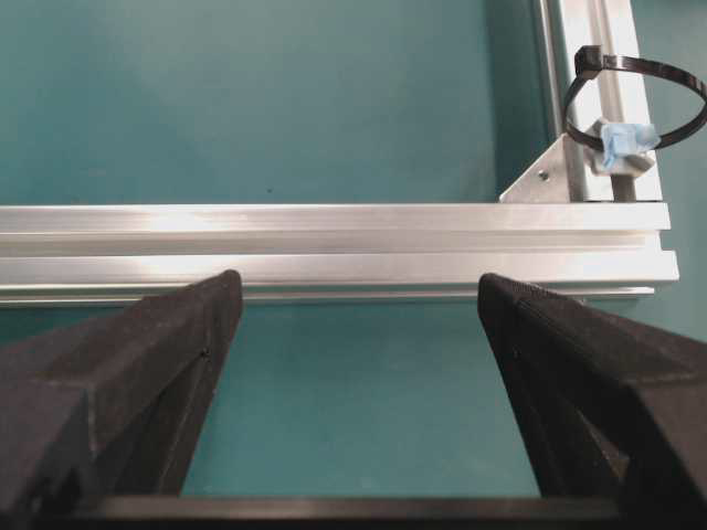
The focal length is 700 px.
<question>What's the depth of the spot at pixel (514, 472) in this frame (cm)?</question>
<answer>About 25.3 cm</answer>
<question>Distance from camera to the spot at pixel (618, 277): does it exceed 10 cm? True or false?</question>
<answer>True</answer>
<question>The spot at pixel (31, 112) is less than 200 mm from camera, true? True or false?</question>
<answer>False</answer>
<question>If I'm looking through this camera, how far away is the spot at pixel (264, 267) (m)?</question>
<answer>About 0.238 m</answer>
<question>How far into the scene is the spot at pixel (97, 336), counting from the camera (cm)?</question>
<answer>About 11.3 cm</answer>
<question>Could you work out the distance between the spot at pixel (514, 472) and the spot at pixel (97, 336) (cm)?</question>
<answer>About 18.4 cm</answer>
